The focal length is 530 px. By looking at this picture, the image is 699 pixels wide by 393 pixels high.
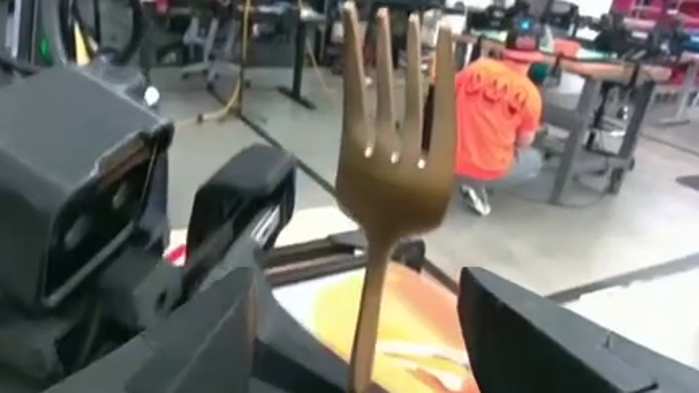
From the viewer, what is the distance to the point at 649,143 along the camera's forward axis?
4564 mm

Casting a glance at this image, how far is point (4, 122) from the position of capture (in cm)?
11.4

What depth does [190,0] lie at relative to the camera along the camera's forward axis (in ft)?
12.048

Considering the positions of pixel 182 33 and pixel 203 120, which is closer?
pixel 203 120

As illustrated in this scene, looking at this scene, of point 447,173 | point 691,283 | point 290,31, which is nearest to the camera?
point 447,173

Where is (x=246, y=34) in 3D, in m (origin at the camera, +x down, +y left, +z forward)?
(-1.271, 0.812, 4.100)

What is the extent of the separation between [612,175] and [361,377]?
3.705 m

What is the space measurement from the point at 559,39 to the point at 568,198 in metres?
1.044

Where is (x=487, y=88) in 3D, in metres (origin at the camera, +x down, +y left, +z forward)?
(-0.528, -0.670, 2.604)

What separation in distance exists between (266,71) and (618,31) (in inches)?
110.55

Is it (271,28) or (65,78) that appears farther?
(271,28)

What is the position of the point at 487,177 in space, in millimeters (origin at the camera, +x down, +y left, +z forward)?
(-96, -680, 2643)

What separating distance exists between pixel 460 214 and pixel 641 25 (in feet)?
5.281

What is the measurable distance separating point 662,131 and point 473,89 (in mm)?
3201

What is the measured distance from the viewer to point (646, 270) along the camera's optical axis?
256.7 cm

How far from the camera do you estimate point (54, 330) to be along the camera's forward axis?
0.445 ft

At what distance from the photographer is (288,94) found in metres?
4.601

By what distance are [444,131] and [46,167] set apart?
0.088m

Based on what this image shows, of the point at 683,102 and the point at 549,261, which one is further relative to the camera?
the point at 683,102

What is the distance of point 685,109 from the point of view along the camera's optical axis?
5.345m

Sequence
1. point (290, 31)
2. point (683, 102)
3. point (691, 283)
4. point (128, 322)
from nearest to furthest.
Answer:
point (128, 322) → point (691, 283) → point (290, 31) → point (683, 102)

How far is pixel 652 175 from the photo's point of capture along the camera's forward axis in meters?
3.802

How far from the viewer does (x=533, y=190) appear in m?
3.308
